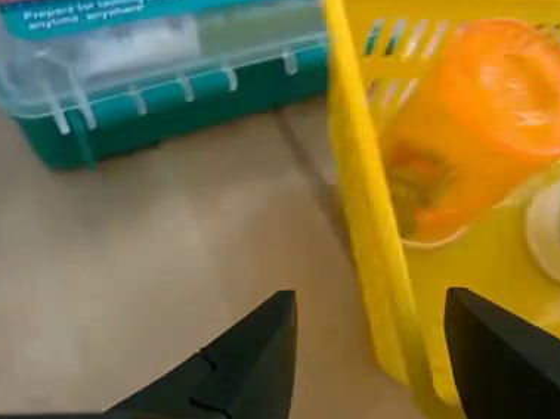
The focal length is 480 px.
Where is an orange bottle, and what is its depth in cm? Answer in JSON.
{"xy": [486, 106], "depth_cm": 11.7}
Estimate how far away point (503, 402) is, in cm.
7.9
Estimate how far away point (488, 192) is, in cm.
13.4
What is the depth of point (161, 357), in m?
0.141
